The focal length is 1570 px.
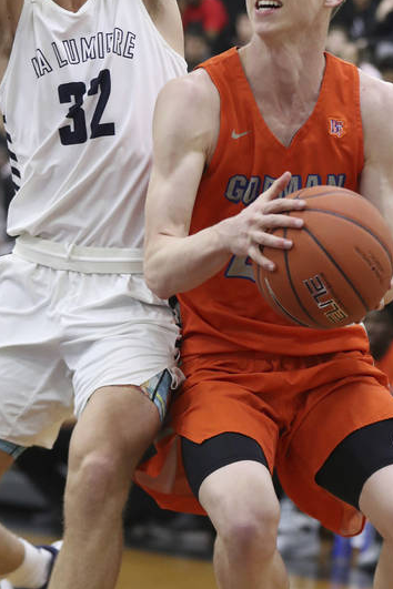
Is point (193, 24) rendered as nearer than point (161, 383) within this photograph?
No

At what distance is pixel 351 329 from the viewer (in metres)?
3.84

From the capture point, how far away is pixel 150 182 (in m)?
3.64

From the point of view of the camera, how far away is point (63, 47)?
3946mm

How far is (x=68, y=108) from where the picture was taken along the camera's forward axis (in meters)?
3.90

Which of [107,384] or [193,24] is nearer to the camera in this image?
[107,384]

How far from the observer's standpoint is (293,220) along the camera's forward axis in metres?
3.29

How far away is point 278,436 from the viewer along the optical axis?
3.72m

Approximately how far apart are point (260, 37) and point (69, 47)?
511 mm

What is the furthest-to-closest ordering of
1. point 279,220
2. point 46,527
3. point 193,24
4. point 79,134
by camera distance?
1. point 193,24
2. point 46,527
3. point 79,134
4. point 279,220

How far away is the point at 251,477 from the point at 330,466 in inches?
11.7

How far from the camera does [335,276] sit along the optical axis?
3.34m

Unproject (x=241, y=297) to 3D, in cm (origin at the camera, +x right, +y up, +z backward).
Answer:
(11, -1, -378)

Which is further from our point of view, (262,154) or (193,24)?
(193,24)

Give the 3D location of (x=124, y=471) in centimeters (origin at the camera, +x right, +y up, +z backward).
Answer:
(-16, -40, -353)

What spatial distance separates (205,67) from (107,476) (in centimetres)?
102

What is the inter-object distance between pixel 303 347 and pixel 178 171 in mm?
531

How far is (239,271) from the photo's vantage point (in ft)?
12.4

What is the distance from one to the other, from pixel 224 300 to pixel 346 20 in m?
12.1

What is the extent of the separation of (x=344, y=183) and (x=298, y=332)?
0.37m

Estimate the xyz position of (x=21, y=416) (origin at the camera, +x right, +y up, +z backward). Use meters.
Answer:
(-0.42, -0.30, -3.82)

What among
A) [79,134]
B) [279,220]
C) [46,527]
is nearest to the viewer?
[279,220]

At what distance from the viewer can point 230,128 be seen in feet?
12.1
